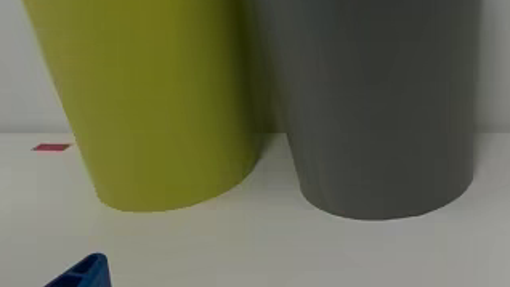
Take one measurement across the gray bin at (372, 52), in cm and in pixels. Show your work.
True span ≈ 16.1 cm
Edge pixels: (274, 80), (477, 49)
Apparent span = √((477 - 274)² + (80 - 49)²) = 205 px
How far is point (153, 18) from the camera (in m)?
0.485
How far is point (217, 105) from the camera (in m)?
0.548
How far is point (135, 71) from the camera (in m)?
0.499
